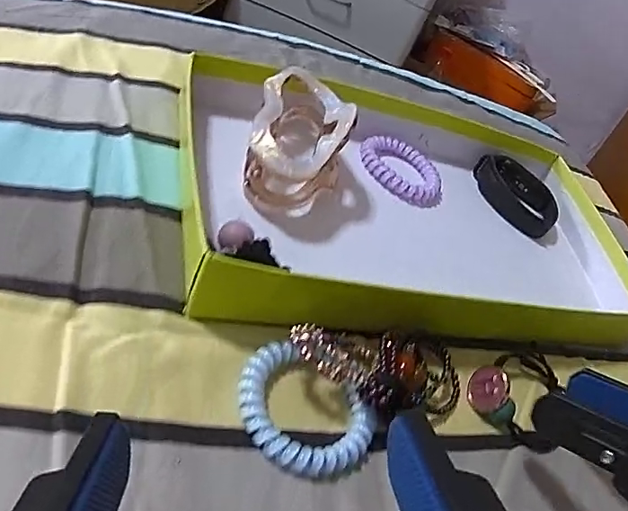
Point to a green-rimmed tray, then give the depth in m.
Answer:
(409, 305), 0.216 m

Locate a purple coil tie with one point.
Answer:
(422, 197)

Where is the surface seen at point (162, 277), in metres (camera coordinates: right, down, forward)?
(-0.058, 0.008, 0.206)

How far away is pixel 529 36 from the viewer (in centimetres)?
132.9

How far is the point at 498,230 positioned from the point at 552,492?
0.166 m

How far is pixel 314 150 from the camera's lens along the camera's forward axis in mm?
248

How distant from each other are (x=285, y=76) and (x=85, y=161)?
0.109 meters

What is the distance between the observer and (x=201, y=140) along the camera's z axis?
0.896 feet

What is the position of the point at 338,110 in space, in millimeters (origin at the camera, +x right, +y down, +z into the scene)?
(13, -72, 269)

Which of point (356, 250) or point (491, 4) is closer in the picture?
point (356, 250)

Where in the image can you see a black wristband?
(530, 219)

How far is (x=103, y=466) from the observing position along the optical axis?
9.2cm

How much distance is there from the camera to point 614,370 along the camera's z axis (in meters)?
0.289

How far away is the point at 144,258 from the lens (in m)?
0.210

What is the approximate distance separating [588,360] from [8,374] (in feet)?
0.941

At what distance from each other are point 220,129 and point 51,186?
10.1 centimetres

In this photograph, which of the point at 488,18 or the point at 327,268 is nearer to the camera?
the point at 327,268

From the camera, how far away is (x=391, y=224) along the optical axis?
28.6cm

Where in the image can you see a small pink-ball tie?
(243,237)

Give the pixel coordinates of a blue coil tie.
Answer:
(310, 460)

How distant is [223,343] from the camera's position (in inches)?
7.81

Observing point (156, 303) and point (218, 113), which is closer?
point (156, 303)
